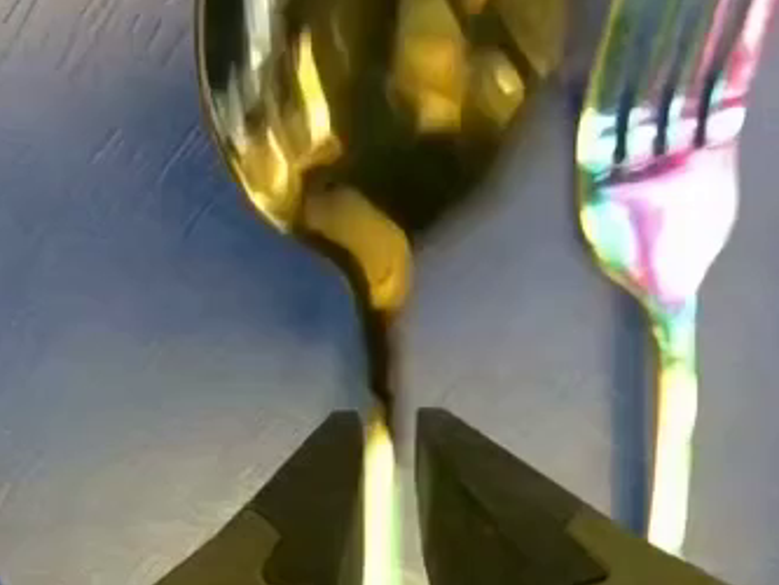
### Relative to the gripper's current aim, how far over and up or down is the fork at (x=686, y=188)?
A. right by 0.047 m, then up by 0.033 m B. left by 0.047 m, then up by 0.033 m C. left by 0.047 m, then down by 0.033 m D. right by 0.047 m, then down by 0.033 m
A

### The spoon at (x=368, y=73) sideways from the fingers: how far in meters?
Left by 0.004 m.

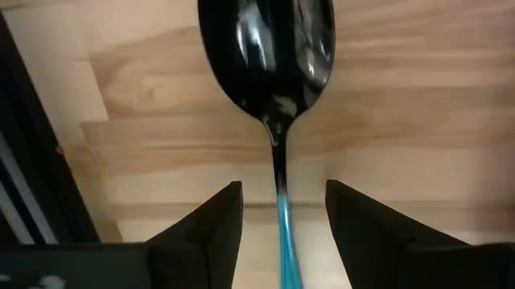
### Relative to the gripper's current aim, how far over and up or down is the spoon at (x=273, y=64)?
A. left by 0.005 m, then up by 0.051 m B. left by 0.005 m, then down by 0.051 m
A

